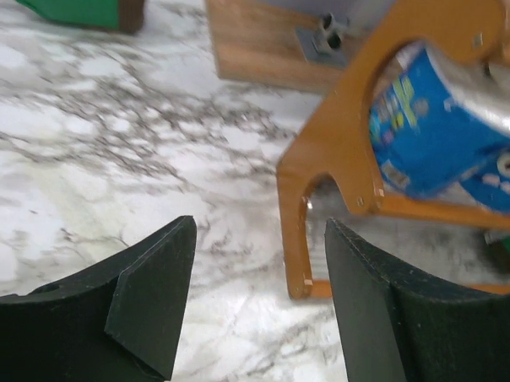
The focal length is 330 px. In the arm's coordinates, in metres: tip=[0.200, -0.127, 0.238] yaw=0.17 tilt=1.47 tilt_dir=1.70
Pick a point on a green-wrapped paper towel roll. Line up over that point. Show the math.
Green-wrapped paper towel roll: at (102, 3)
Going straight down, the gripper lands at: (177, 322)
Offset right in the image: about -0.159 m
Offset up in the image: about 0.355 m
Image right, in the arm's axes = (cos(yaw), sin(yaw)) = (cos(0.17), sin(0.17)) = (0.986, 0.169)
Image up, in the arm's axes = (-sin(yaw), cos(yaw)) = (-0.169, 0.986)
Move = offset right * image right + offset up * image up = -0.159 * (0.986, 0.169) + 0.355 * (-0.169, 0.986) = (-0.217, 0.323) m
Goal = tip + move = (0.200, -0.127) + (-0.217, 0.323) = (-0.017, 0.196) m
Distance to move = sqrt((-0.217)^2 + 0.323^2) = 0.389 m
Lined up before the move (within 0.02 m)? 0.389 >= 0.02, so no
